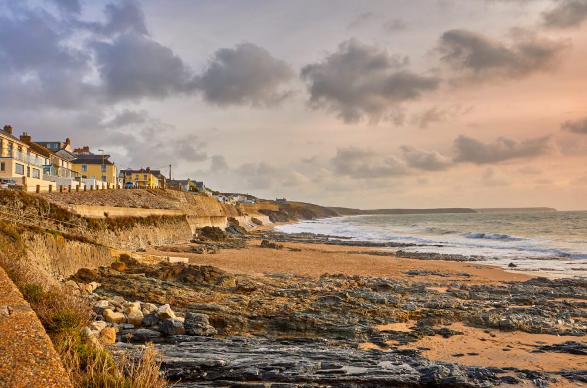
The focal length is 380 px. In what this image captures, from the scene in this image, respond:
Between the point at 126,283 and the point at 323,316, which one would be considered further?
the point at 126,283

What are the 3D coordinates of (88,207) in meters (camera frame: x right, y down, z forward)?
(-14.13, 0.95, 26.38)

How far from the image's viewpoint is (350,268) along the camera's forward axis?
1062 inches

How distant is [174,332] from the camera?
10.7 metres

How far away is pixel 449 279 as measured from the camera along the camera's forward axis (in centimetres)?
2300

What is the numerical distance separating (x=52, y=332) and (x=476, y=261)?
32897 mm

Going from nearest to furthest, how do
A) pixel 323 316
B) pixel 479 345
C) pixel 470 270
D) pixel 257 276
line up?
1. pixel 479 345
2. pixel 323 316
3. pixel 257 276
4. pixel 470 270

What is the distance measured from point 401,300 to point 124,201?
34717 mm

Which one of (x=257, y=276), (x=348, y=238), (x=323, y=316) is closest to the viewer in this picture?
(x=323, y=316)

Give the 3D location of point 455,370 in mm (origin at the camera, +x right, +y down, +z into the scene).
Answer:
(3486, 3801, 8227)

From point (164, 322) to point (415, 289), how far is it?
41.1ft

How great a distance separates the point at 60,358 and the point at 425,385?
6601mm

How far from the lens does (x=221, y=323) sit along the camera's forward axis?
12133 millimetres

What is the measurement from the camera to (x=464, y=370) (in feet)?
27.7

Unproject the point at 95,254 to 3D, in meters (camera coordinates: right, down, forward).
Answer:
(-9.78, 2.97, 18.91)

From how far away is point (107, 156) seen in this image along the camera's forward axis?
229 feet

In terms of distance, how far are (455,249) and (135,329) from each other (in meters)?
39.6

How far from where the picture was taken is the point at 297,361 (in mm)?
8430

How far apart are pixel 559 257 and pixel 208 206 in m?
56.3

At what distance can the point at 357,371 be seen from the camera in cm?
809

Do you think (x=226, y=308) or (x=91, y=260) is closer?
(x=226, y=308)

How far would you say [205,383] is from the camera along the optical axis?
23.9 ft

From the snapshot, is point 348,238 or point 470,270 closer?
point 470,270
